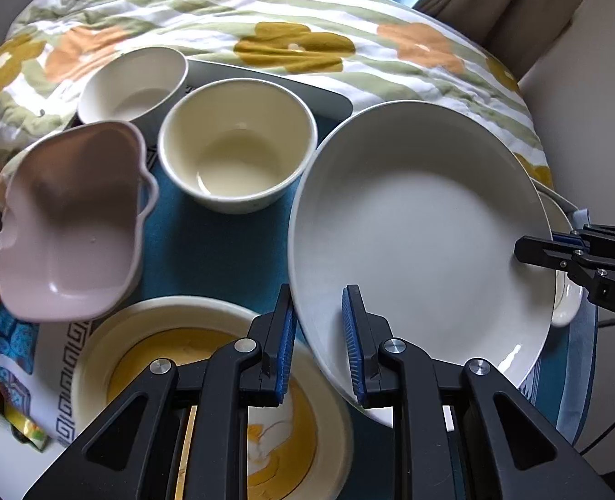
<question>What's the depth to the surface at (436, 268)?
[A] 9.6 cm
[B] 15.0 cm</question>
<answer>B</answer>
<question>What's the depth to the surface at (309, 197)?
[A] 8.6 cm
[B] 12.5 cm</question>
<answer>B</answer>
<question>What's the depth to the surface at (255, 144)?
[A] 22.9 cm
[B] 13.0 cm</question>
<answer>A</answer>
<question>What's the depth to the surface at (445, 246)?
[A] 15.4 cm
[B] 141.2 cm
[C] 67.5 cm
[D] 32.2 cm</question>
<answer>A</answer>
